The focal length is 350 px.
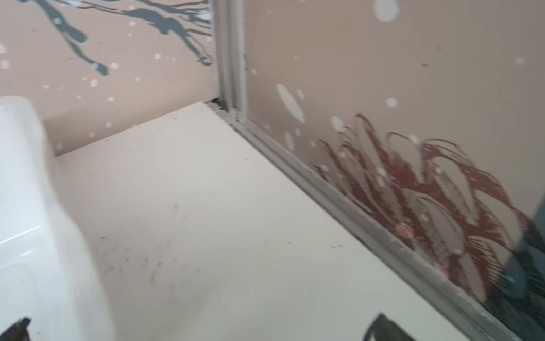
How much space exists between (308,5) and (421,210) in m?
0.235

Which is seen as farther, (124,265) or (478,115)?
(124,265)

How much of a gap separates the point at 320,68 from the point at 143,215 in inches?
10.27

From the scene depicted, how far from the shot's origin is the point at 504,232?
332 millimetres

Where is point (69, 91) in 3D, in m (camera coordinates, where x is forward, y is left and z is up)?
(0.447, 0.292, 0.107)

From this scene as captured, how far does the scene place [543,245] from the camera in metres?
0.313

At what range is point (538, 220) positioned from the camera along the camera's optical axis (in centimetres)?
30.6

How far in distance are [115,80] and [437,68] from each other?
0.408 meters

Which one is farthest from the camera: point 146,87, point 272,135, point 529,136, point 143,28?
point 272,135

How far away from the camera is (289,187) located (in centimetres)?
42.9

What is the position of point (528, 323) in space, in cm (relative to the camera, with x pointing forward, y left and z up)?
(35.5, -21.0, -11.9)

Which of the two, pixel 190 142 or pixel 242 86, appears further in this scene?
pixel 242 86

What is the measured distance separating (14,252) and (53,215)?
0.681ft

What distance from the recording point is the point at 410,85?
0.336m

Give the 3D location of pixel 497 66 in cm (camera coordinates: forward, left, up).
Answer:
(27.5, -15.4, 7.0)

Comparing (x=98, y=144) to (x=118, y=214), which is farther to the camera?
(x=98, y=144)

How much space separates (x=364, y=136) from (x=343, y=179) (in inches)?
3.09

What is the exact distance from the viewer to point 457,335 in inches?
12.54

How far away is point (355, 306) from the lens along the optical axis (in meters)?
0.329

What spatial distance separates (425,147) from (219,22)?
34.3 cm

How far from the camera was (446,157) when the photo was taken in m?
0.341

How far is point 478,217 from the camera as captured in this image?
1.131ft

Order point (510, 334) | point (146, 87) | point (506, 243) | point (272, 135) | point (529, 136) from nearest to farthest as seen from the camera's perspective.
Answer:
point (529, 136)
point (506, 243)
point (510, 334)
point (146, 87)
point (272, 135)
